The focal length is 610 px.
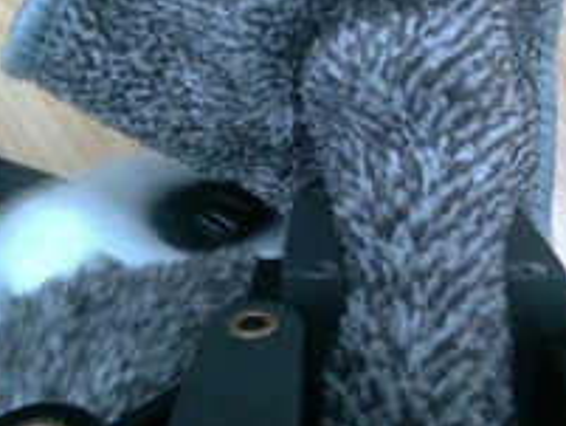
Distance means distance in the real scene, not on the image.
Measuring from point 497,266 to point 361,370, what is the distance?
0.021m

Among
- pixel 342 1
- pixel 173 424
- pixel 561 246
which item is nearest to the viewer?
pixel 173 424

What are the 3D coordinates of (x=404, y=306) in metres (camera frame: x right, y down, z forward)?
(0.015, 0.011, 0.074)

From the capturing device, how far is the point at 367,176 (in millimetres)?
80

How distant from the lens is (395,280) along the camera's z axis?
75mm

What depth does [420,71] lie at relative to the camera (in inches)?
3.09

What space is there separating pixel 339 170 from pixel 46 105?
0.201 meters

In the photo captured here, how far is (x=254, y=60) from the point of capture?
90mm

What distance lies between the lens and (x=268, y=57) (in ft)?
0.293

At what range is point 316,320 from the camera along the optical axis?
3.11 inches

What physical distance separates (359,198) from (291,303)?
16mm

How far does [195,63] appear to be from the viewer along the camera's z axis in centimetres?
9.1

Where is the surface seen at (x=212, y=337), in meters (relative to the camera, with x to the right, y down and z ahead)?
(-0.008, 0.014, 0.072)

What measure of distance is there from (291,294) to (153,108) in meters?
0.038

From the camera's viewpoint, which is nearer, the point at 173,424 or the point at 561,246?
the point at 173,424

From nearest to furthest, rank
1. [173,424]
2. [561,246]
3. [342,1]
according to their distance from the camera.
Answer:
[173,424] < [342,1] < [561,246]

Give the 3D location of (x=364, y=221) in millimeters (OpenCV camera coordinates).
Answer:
(11, 1, 79)

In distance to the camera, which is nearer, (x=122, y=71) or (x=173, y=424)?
(x=173, y=424)

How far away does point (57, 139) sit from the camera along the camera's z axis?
247 mm

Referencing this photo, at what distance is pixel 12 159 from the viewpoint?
24.7 centimetres
